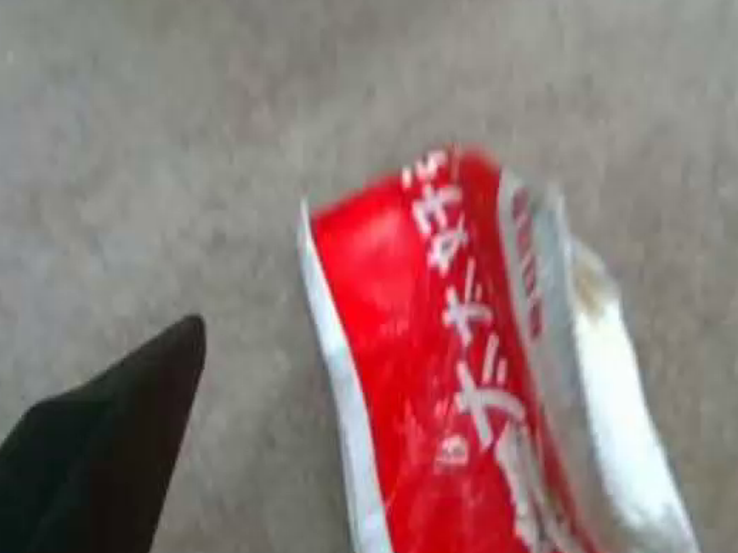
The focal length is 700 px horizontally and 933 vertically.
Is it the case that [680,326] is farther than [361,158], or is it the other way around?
[361,158]

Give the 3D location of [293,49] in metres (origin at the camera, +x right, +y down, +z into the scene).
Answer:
(-0.029, -0.067, 0.277)

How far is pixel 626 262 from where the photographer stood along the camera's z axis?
22.1 centimetres

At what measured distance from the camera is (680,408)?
0.198m

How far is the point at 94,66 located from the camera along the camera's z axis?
28.1cm

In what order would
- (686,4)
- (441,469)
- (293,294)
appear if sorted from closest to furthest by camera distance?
(441,469) → (293,294) → (686,4)

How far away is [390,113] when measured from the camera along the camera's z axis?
257 mm

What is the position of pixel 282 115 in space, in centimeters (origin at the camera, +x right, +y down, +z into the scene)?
(-3.2, -4.5, 26.1)

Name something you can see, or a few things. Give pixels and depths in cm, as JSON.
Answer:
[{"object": "packet", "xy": [474, 444], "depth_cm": 18.1}]

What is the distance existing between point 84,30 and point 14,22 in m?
0.030

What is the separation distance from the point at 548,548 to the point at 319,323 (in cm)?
8.1

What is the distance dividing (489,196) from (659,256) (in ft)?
0.241

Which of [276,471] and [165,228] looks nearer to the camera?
[276,471]

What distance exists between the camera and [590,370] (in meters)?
0.144

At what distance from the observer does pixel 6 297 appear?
23.5 centimetres

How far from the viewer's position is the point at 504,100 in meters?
0.256

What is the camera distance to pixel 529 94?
0.257 meters
